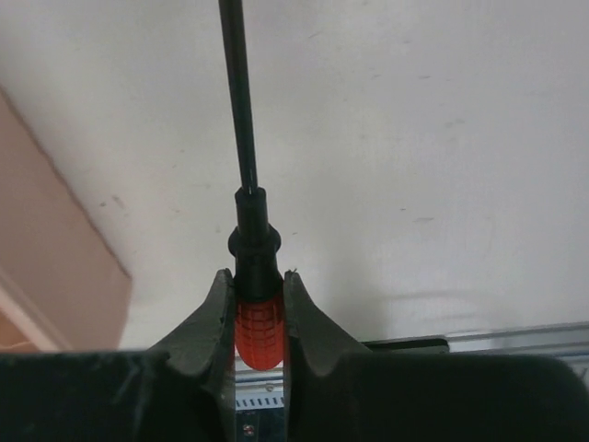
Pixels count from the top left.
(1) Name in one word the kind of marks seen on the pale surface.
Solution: Scuffs
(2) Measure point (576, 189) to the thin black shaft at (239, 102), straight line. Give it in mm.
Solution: around 379 millimeters
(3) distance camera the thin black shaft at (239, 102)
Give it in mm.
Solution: around 112 millimeters
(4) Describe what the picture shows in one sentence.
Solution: A dark gripper holds a tool with a red and black handle and a long thin black shaft over a pale, scuffed surface, with a pinkish-brown object at the left edge.
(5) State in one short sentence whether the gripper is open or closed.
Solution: The gripper is closed on the handle of a tool.
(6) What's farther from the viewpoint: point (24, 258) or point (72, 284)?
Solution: point (72, 284)
